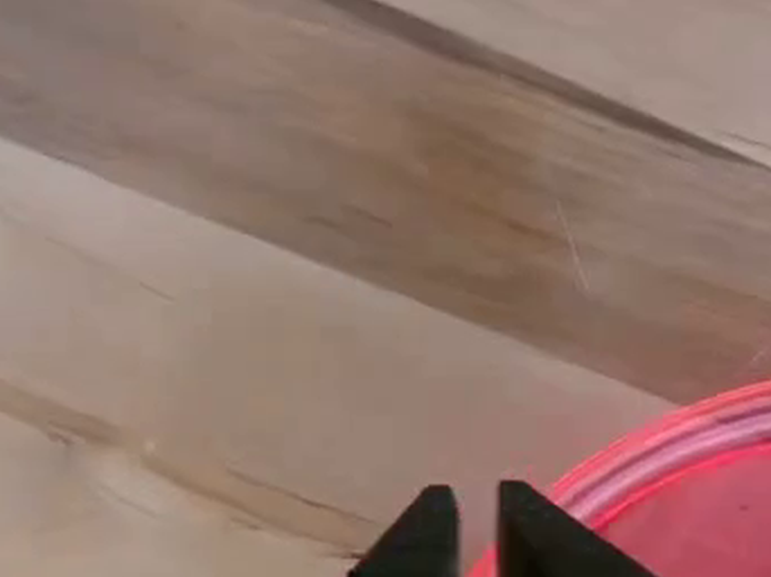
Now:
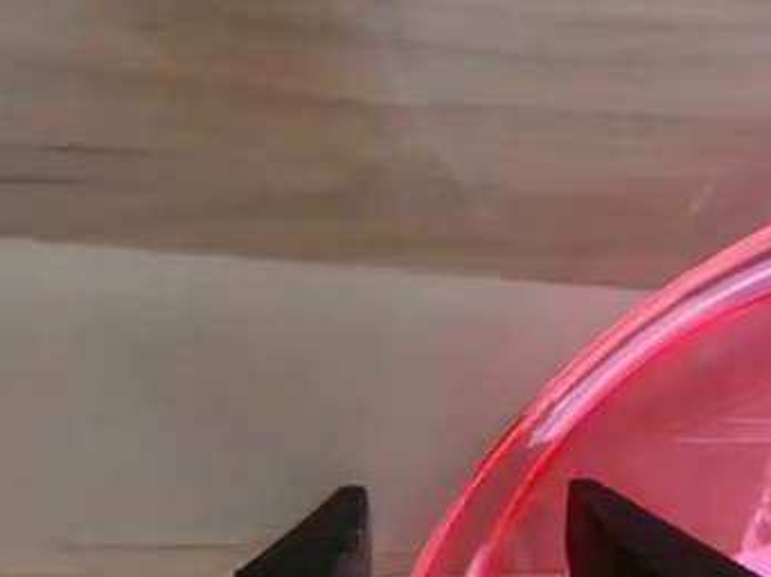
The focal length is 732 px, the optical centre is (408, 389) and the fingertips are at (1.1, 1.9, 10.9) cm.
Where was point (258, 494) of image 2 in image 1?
[375, 476]
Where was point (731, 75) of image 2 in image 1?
out of view
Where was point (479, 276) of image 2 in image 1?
[579, 364]
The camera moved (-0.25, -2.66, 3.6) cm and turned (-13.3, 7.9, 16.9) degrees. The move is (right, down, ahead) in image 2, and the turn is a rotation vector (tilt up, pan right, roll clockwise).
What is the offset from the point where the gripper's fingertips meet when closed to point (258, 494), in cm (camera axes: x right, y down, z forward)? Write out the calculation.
Same point in image 1: (375, 476)
Lens distortion: small
Corrected for the turn = (375, 476) rotated by (13.3, -7.9, -16.9) degrees = (276, 329)
Parallax in y = 329 - 494 = -165 px
Pixels from centre = 329 - 389 = -60 px
Depth = (focal length * move down - pixels from centre * move ahead) / parallax = (732 * (-2.66) - (-60) * 3.6) / (-165) = (-1947.12 - (-216)) / (-165) = -1731.12 / (-165) = 10.5 cm
Right of the camera = (x - centre x) * depth / focal length = (258 - 408) * 10.5 / 732 = -2.2 cm
Down from the camera = (y - centre y) * depth / focal length = (494 - 389) * 10.5 / 732 = 1.5 cm
From the fingertips = (right, down, depth) - fingertips = (-2.2, 1.5, 10.5) - (1.1, 1.9, 10.9) = (-3.3, -0.4, -0.4) cm
Would the fingertips close on that exact spot? maybe
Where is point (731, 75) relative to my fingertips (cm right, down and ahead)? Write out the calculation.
Same point in image 1: out of view, so can't triangulate
Depth ≈ 9.0 cm
Right of the camera = (x - centre x) * depth / focal length = (731 - 408) * 9.0 / 732 = 4.0 cm
Down from the camera = (y - centre y) * depth / focal length = (75 - 389) * 9.0 / 732 = -3.9 cm
From the fingertips = (right, down, depth) - fingertips = (4.0, -3.9, 9.0) - (1.1, 1.9, 10.9) = (2.9, -5.8, -1.9) cm
Would the fingertips close on that exact spot? no
